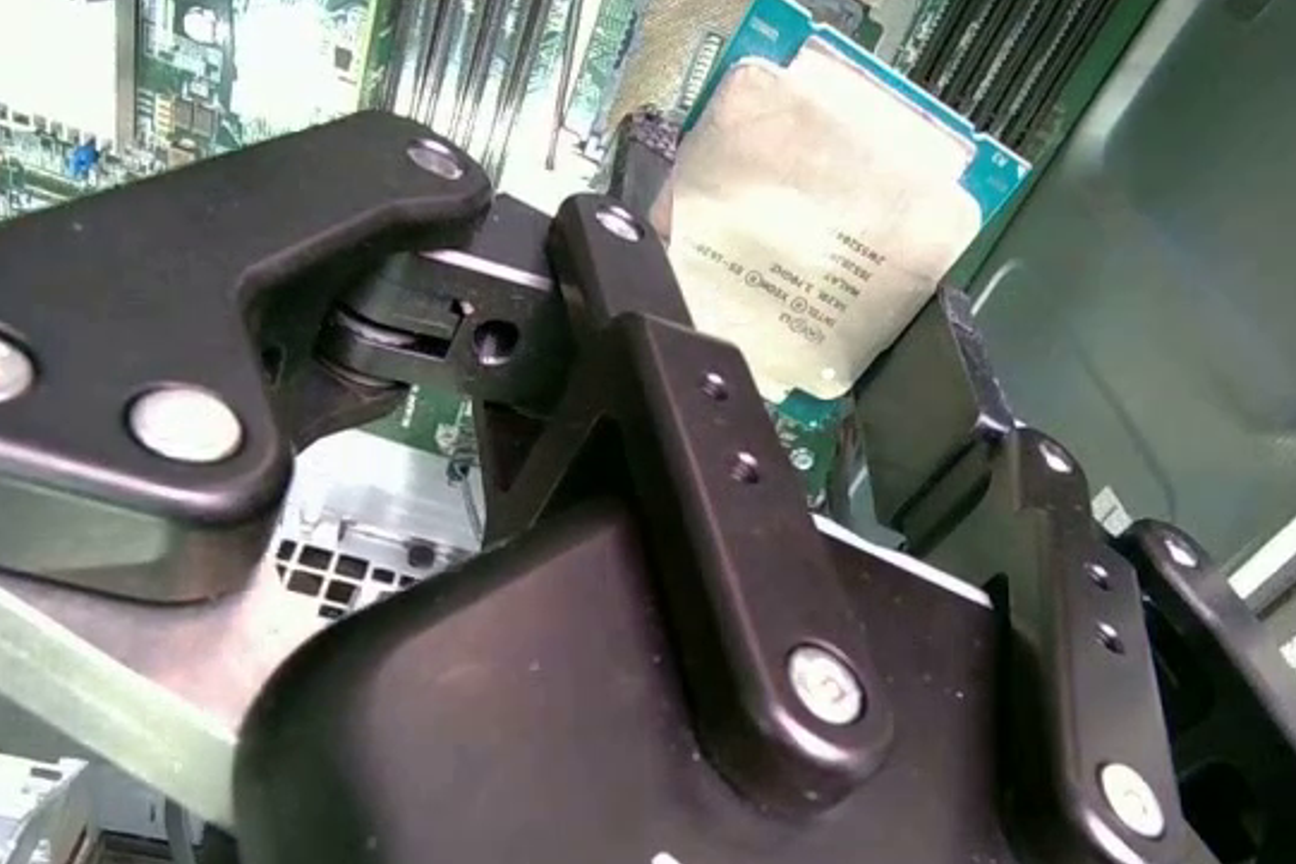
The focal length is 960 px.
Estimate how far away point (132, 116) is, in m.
0.237
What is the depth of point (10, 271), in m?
0.061
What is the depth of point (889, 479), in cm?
13.2
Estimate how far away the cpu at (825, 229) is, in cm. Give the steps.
Real size ≈ 4.0 cm
Opposite edges: (684, 131), (924, 298)
Size in the image = √((924 - 684)² + (298 - 131)²) = 292 px
Distance from the camera = focal length × real size / size in the image = 960 × 4.0 / 292 = 13.2 cm
